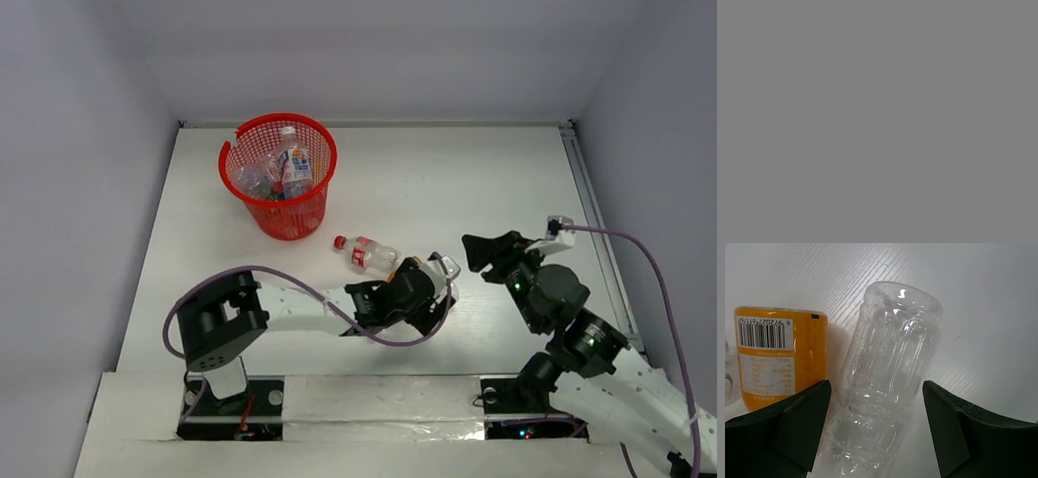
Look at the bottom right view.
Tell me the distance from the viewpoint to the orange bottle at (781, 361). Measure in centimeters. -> 12.2
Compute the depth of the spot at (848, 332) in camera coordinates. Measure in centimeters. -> 18.7
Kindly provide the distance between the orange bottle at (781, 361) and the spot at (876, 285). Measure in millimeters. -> 113
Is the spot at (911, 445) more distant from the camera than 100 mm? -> yes
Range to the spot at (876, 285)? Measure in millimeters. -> 184
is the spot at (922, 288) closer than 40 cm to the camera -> yes
